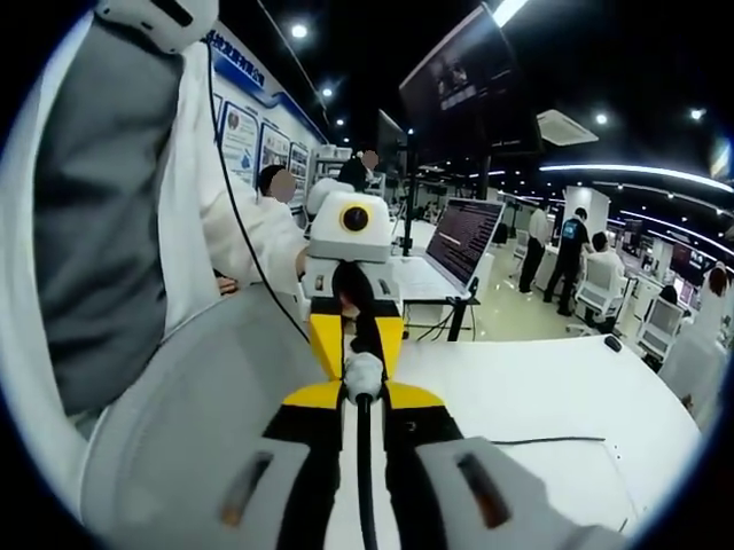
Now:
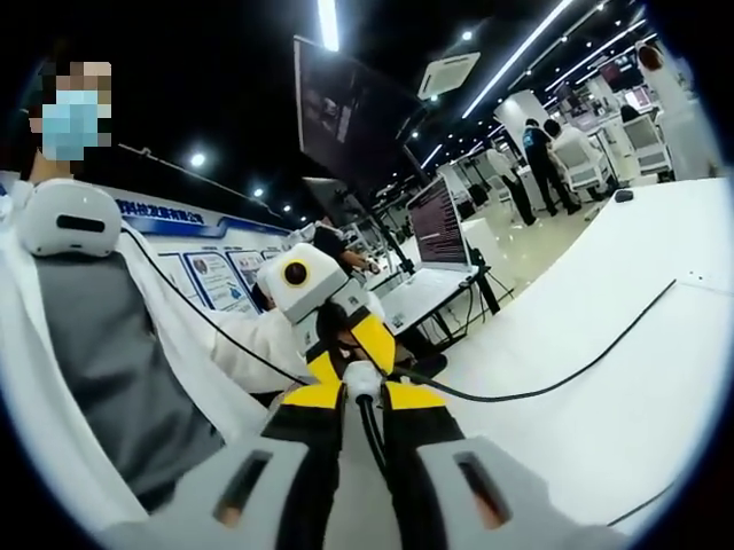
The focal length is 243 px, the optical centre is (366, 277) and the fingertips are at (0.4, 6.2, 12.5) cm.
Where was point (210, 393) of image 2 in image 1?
[178, 248]
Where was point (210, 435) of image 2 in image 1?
[157, 298]
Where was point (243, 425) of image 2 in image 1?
[192, 300]
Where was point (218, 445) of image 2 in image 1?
[158, 309]
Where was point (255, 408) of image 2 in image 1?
[211, 287]
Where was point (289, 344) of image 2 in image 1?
[286, 260]
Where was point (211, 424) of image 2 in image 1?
[164, 286]
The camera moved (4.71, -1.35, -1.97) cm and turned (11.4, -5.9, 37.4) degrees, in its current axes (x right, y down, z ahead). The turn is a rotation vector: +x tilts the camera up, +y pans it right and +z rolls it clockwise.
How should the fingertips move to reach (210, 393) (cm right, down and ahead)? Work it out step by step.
Same point in image 1: (178, 248)
Lens distortion: too large to triangulate
Estimated depth ~ 23.1 cm
Right of the camera ~ -19.6 cm
Down from the camera ~ 14.6 cm
From the fingertips = (right, down, depth) - fingertips = (-19.6, 14.6, 23.1) - (0.4, 6.2, 12.5) = (-20.0, 8.4, 10.6) cm
Between the fingers? no
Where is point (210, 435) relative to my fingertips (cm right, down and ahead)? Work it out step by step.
Same point in image 1: (157, 298)
Lens distortion: too large to triangulate
Estimated depth ~ 17.6 cm
Right of the camera ~ -16.7 cm
Down from the camera ~ 17.0 cm
From the fingertips = (right, down, depth) - fingertips = (-16.7, 17.0, 17.6) - (0.4, 6.2, 12.5) = (-17.1, 10.8, 5.1) cm
Between the fingers? no
